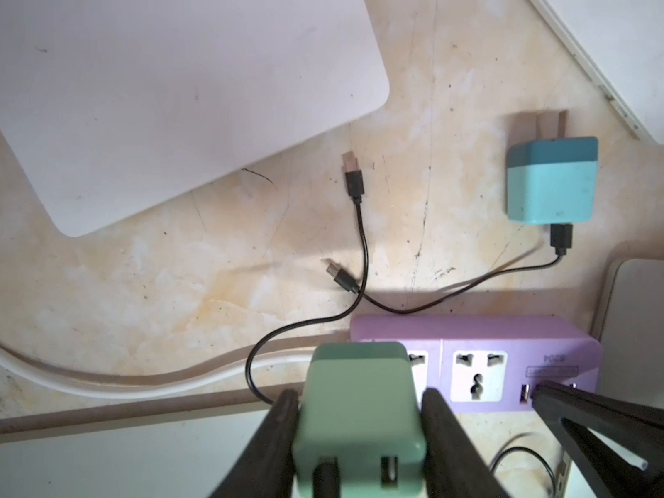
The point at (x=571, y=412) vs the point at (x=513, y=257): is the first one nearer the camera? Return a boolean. true
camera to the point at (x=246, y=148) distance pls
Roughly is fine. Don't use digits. seventeen centimetres
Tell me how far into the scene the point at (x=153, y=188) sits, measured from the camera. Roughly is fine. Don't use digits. eighteen centimetres
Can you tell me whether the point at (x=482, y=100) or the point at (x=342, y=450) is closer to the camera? the point at (x=342, y=450)
